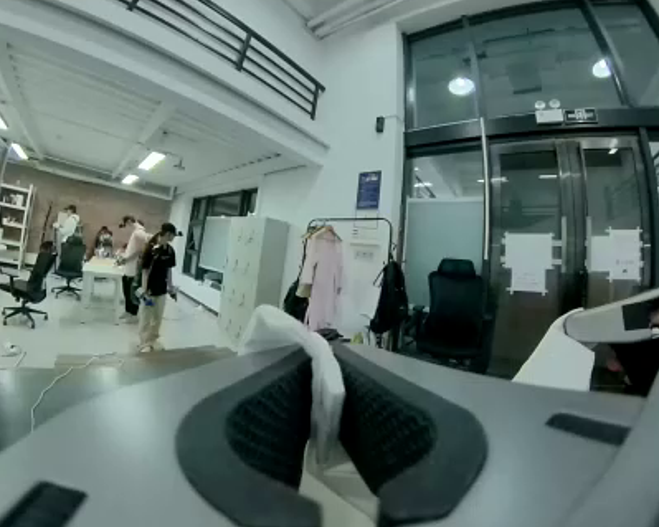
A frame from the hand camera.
Query: Distance from the point at (124,119) to the clothes rack near (349,268), in metres? Round it. Number only.
Result: 3.6
Query: which is deeper the point at (212,185) or the clothes rack near (349,268)
Result: point at (212,185)
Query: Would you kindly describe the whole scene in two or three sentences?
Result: This is a bright, high-ceilinged indoor workspace with white walls, seen from just behind a dark gripper holding something white and thin. On the left, several people are gathered around a white table with black office chairs nearby. Toward the middle and right are pale lockers, a rack with clothes and a bag, and dark-framed glass doors with white papers taped to them.
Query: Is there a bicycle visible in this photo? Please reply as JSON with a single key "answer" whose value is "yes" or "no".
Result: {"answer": "no"}
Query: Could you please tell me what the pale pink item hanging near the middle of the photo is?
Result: It is a long pale pink garment, such as a coat or a shirt, on a hanger.
